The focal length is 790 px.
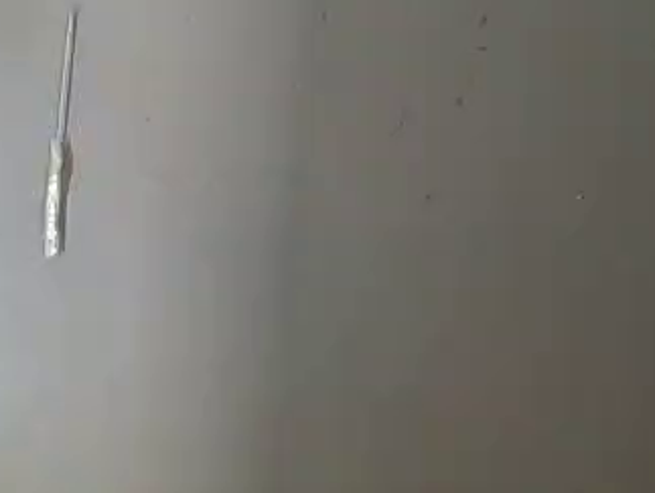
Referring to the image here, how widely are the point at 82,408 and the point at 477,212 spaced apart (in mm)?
352

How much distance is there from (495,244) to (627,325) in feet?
0.385

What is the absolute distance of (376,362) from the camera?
0.614 m

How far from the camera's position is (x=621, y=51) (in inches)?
22.86

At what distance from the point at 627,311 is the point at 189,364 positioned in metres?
0.340

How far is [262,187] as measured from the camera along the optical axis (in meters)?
0.604

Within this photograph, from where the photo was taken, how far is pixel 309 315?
2.010ft

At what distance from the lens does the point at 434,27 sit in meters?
0.585

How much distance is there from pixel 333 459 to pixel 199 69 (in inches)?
12.68

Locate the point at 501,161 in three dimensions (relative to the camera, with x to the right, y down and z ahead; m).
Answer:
(0.129, -0.063, 0.593)

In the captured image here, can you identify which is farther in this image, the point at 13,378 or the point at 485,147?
the point at 13,378

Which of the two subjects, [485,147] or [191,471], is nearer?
[485,147]

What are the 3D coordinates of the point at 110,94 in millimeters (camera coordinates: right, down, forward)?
(-168, -117, 603)

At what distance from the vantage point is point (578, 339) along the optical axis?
0.604 metres

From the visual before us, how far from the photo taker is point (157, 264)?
2.016ft

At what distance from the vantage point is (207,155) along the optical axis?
1.980ft

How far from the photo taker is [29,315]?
2.049 feet

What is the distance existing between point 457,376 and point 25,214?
0.364 m

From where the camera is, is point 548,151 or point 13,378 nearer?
point 548,151

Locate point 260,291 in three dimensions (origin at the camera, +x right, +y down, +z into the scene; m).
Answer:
(-0.053, 0.035, 0.613)

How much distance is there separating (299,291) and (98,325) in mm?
165
